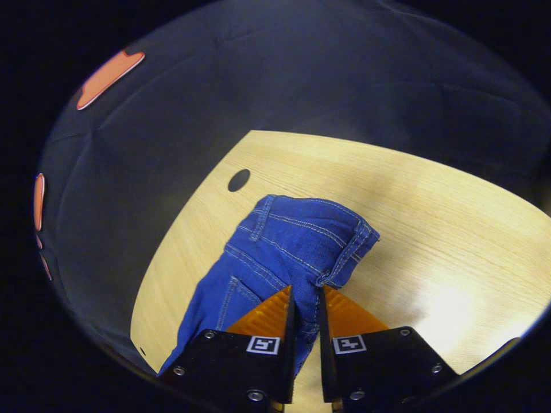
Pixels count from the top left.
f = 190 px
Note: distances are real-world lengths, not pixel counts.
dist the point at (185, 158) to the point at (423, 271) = 17.9 inches
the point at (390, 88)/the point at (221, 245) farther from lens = the point at (390, 88)
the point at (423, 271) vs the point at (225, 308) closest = the point at (423, 271)
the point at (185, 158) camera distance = 14.3 inches
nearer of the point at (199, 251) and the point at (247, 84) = the point at (199, 251)
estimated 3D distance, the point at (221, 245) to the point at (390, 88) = 24.1 inches
